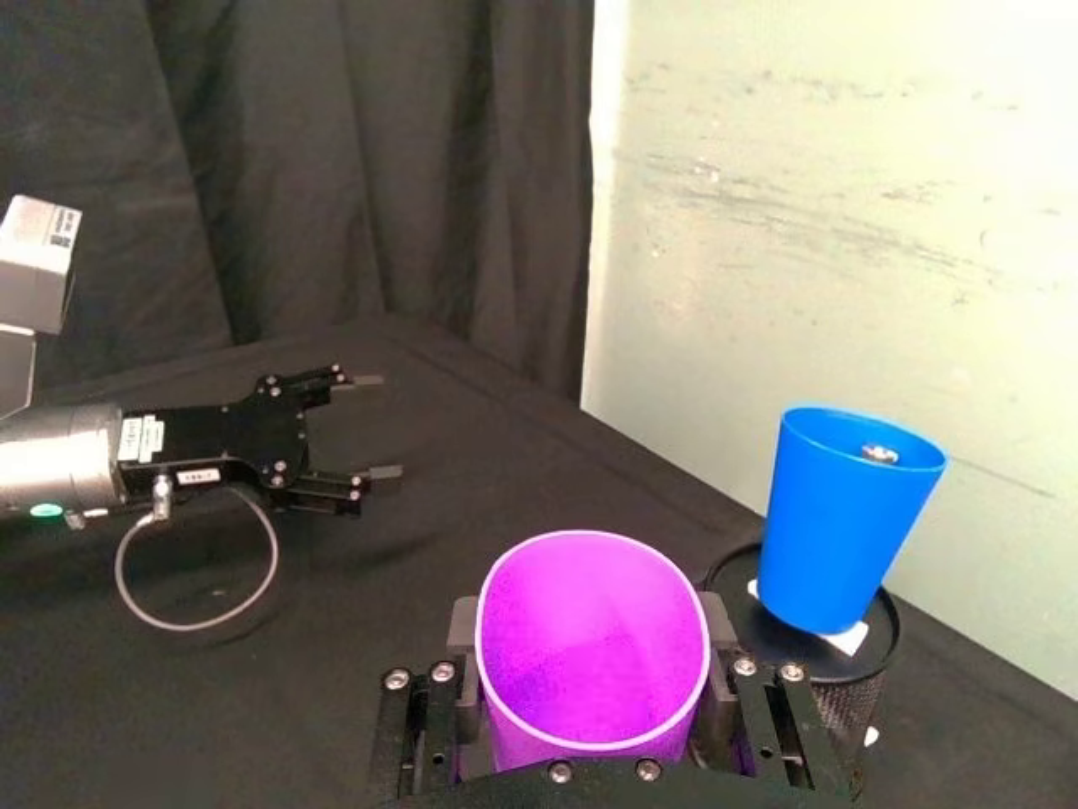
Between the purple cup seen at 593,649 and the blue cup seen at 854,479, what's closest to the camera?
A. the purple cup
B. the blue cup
A.
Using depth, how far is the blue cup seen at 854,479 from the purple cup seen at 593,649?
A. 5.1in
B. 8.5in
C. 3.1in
A.
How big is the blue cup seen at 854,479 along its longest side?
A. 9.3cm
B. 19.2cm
A.
